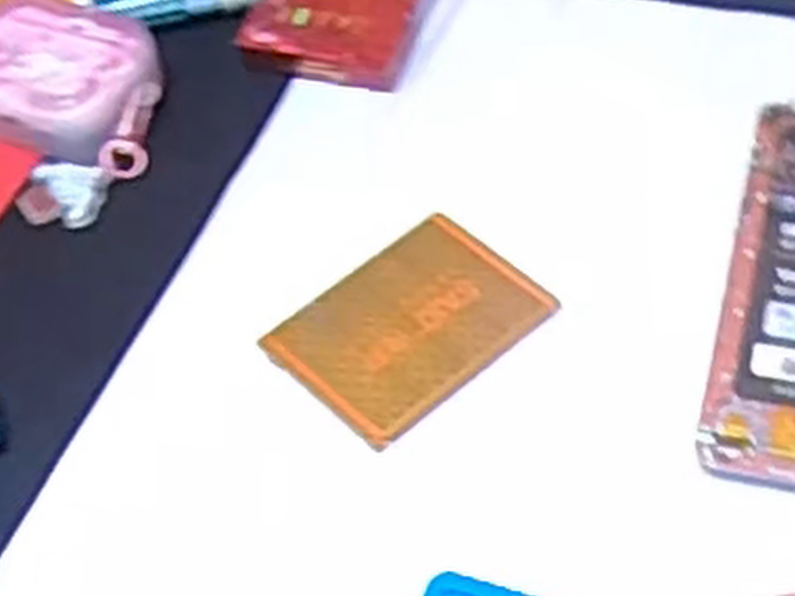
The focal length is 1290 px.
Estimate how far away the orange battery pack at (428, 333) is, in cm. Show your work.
Endpoints: (318, 400), (500, 255)
Physical size ~ 6.9 cm
Size in the image = sqrt((500 - 318)**2 + (400 - 255)**2) = 233 px
Distance from the camera = focal length * physical size / size in the image = 1290 * 6.9 / 233 = 38.2 cm
